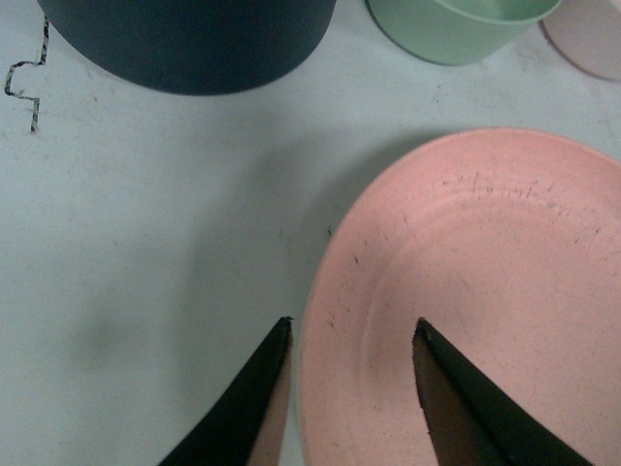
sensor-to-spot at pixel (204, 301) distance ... 0.166m
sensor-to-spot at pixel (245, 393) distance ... 0.072m
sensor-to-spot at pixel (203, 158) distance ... 0.190m
